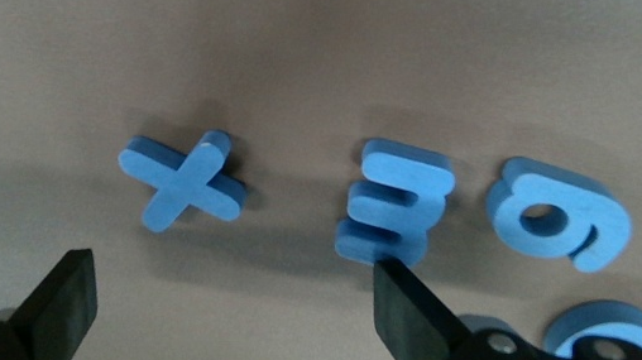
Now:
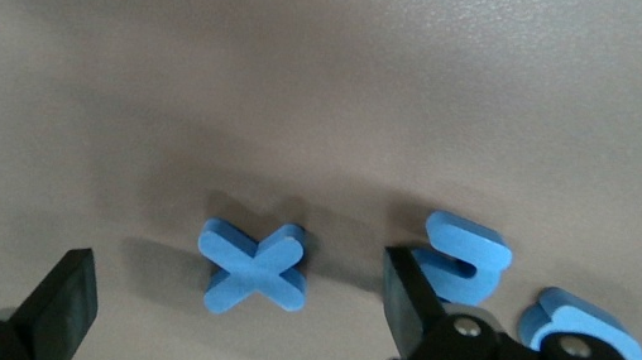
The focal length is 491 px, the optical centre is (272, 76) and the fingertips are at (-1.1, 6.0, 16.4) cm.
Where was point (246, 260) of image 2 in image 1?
[171, 174]
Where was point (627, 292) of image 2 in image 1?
[605, 148]
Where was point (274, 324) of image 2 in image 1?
[215, 232]
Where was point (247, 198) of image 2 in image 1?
[164, 110]
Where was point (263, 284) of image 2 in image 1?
[193, 196]
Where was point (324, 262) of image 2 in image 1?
[257, 166]
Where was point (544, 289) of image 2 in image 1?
[502, 162]
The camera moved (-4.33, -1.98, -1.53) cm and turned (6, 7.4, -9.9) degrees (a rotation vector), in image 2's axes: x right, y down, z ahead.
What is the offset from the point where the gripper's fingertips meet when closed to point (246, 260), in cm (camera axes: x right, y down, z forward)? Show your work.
Match in image 1: (171, 174)
Lens distortion: small
With the camera's turn undone = (171, 174) rotated by (-6, -7.4, 9.9) degrees = (78, 208)
Parallax in x = 78 - 246 = -168 px
Pixels from centre = 78 - 272 = -194 px
Depth = (focal length * move right - pixels from centre * move ahead) / parallax = (491 * (-4.33) - (-194) * (-1.53)) / (-168) = (-2126.03 - 296.82) / (-168) = -2422.85 / (-168) = 14.4 cm
Right of the camera = (x - centre x) * depth / focal length = (246 - 272) * 14.4 / 491 = -0.8 cm
Down from the camera = (y - centre y) * depth / focal length = (260 - 76) * 14.4 / 491 = 5.4 cm
Offset = (right, down, depth) - fingertips = (-0.8, 5.4, 14.4) - (-1.1, 6.0, 16.4) = (0.3, -0.6, -2.0) cm
Between the fingers? yes
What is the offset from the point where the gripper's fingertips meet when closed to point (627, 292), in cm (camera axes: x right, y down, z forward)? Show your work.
Match in image 1: (605, 148)
Lens distortion: small
With the camera's turn undone = (605, 148) rotated by (-6, -7.4, 9.9) degrees = (506, 243)
Parallax in x = 506 - 627 = -121 px
Pixels from centre = 506 - 272 = 234 px
Depth = (focal length * move right - pixels from centre * move ahead) / parallax = (491 * (-4.33) - 234 * (-1.53)) / (-121) = (-2126.03 - (-358.02)) / (-121) = -1768.01 / (-121) = 14.6 cm
Right of the camera ≈ 10.7 cm
Down from the camera ≈ 6.5 cm
Offset = (right, down, depth) - fingertips = (10.7, 6.5, 14.6) - (-1.1, 6.0, 16.4) = (11.8, 0.5, -1.8) cm
Between the fingers? no
